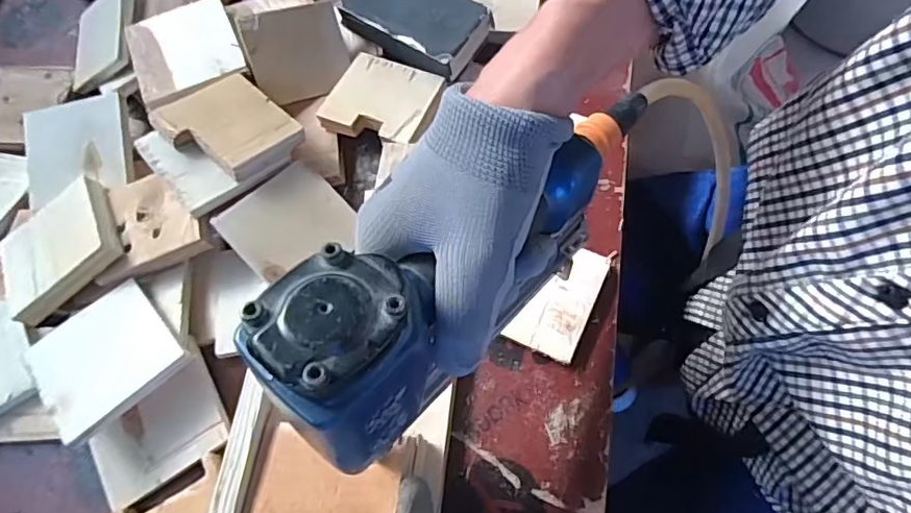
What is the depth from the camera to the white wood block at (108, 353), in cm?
43.2
